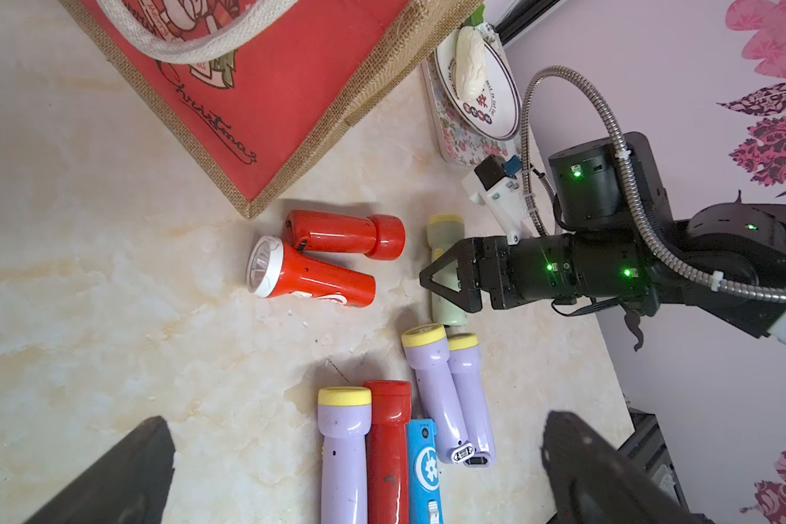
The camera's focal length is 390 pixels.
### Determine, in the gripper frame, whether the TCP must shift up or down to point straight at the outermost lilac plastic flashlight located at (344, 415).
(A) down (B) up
(A)

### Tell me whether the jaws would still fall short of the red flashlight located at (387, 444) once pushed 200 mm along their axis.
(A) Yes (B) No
(B)

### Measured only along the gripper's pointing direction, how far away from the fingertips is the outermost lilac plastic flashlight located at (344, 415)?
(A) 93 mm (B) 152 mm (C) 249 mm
(B)

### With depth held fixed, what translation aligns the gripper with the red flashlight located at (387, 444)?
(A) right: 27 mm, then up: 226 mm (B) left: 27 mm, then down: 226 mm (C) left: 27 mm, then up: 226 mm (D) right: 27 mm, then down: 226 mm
(D)

